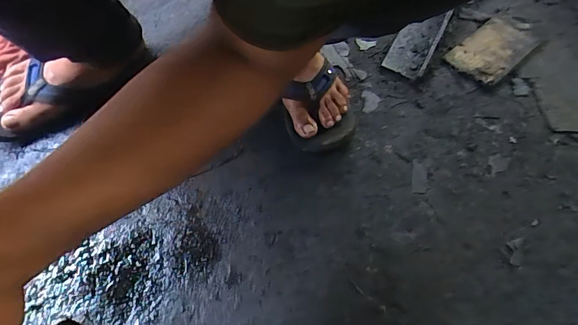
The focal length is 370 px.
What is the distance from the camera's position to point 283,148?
0.55 metres

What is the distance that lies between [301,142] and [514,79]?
1.321ft

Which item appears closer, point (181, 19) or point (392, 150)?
point (392, 150)

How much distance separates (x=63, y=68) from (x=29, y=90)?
55 millimetres

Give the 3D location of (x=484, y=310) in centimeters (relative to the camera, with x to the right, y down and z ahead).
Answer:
(24.8, 18.8, 47.2)

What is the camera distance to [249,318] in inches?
17.76

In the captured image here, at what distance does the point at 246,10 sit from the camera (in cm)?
22.2

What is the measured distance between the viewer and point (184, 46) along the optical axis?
0.28 m

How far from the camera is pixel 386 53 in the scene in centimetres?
65.6

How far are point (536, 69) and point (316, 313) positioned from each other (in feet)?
1.89

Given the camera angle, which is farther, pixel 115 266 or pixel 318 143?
pixel 318 143

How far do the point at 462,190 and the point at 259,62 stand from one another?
1.351 ft

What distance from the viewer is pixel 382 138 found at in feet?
1.89

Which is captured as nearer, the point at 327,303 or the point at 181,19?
the point at 327,303

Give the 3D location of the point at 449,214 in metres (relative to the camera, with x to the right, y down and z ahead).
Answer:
(0.227, 0.073, 0.526)

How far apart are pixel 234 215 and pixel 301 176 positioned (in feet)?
0.36

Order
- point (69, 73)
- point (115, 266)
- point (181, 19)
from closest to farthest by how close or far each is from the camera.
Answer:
point (115, 266), point (69, 73), point (181, 19)

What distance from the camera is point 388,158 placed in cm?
55.9

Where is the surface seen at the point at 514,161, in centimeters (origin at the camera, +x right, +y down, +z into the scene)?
(33.4, -0.1, 55.0)

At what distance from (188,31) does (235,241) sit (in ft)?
1.29

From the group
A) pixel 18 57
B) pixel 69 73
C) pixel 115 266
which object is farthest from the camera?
pixel 18 57

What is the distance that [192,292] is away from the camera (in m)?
0.46

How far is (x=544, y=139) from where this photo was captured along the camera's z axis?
0.59 metres
